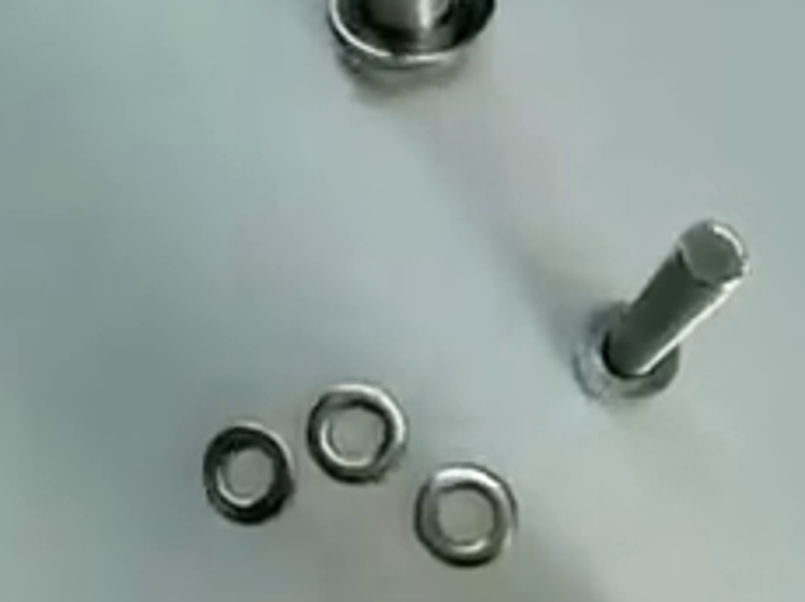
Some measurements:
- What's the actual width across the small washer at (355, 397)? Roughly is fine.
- 0.02 metres
